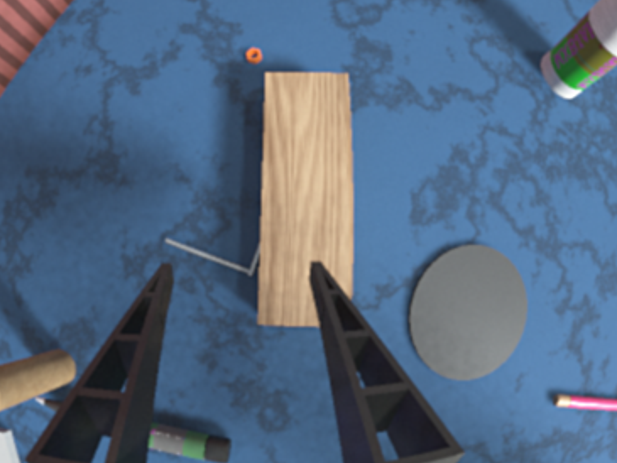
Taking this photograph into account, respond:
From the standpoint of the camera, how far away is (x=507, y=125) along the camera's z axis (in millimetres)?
251

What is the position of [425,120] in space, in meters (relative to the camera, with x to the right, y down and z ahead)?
(0.083, -0.075, 0.249)

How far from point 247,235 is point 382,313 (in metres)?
0.10

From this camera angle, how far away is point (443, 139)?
24.8 cm

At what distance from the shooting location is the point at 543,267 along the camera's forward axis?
9.48 inches

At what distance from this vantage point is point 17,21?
40.0 centimetres

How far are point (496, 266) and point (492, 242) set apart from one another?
0.02 metres

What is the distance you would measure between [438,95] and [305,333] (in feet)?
0.61

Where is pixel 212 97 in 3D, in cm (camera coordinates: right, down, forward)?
(-6.5, -9.4, 24.6)

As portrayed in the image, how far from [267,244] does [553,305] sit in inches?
8.37

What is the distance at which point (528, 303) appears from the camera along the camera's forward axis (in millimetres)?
238

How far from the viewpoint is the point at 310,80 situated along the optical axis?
212 mm

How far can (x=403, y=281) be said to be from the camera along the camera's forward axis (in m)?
0.24

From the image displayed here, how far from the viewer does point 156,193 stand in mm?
238
